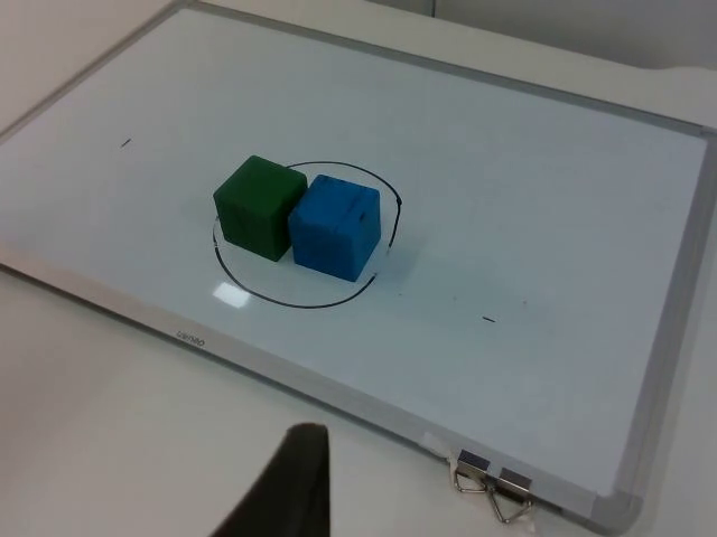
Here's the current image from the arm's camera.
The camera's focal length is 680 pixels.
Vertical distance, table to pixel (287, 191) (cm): 5.5
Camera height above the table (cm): 37.8
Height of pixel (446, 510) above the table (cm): 0.0
